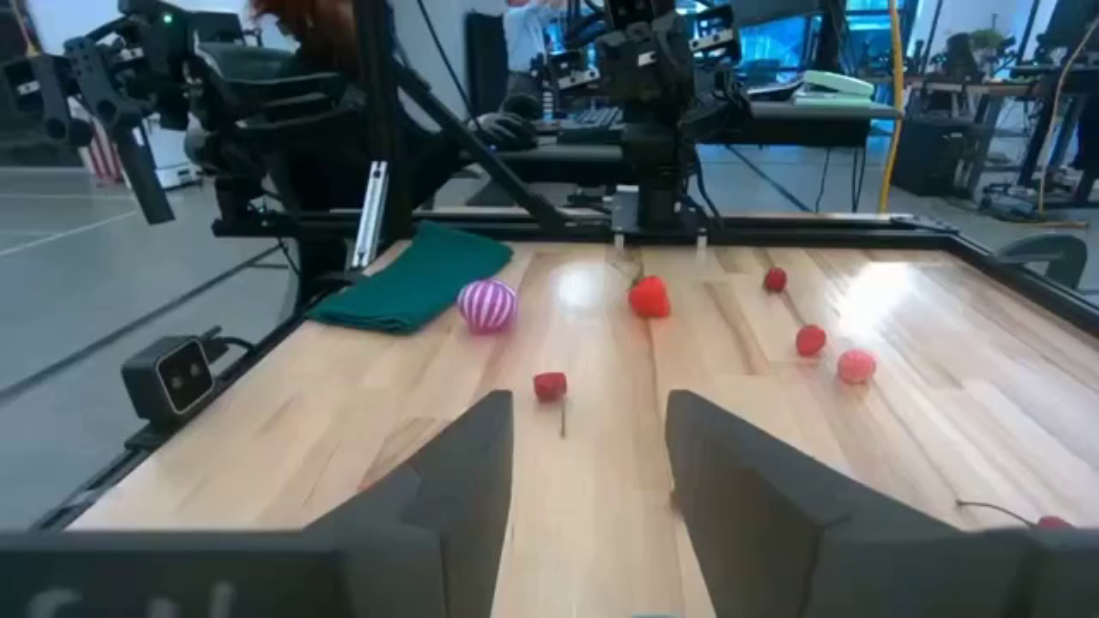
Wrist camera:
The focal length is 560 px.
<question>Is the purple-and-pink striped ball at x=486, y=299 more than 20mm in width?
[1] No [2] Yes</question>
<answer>2</answer>
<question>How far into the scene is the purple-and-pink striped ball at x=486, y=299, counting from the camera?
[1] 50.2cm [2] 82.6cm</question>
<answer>1</answer>
